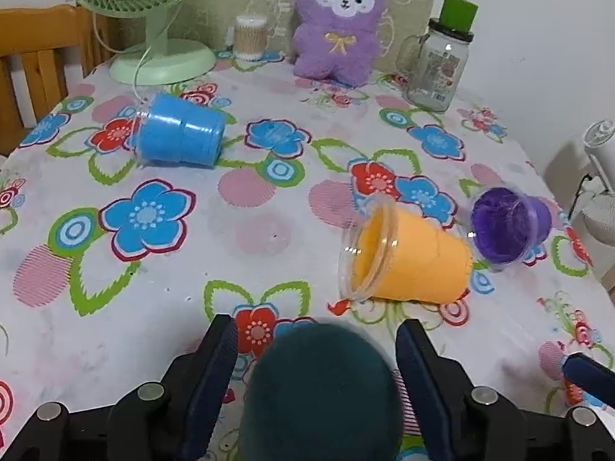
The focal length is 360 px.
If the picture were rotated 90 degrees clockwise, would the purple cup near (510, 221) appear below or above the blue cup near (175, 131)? below
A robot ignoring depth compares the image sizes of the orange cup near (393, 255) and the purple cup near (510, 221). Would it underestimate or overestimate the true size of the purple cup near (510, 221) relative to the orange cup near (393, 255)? underestimate
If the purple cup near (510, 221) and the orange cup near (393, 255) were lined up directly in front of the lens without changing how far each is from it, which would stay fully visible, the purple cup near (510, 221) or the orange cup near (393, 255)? the orange cup
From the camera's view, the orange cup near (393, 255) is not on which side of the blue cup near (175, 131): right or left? left
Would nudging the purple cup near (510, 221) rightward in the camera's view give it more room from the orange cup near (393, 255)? yes
